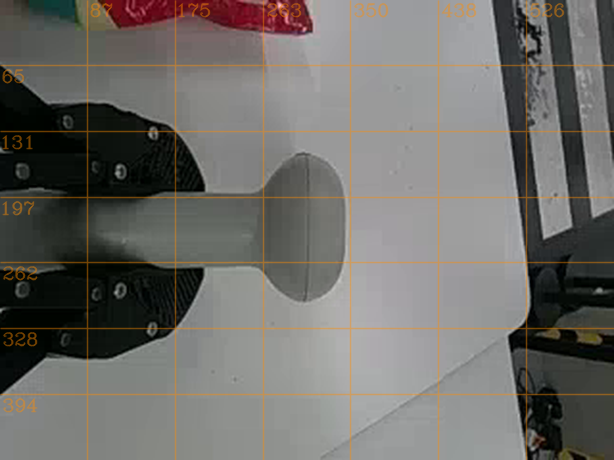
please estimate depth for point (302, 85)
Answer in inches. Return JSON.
{"estimate_in": 12.8}

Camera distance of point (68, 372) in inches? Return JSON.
{"estimate_in": 8.9}

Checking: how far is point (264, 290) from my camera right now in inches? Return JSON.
{"estimate_in": 11.7}

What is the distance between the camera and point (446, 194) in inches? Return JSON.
{"estimate_in": 16.7}

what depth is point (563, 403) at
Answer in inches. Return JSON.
{"estimate_in": 81.1}

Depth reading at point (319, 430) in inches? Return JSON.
{"estimate_in": 12.5}

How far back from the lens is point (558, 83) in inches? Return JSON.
{"estimate_in": 94.0}

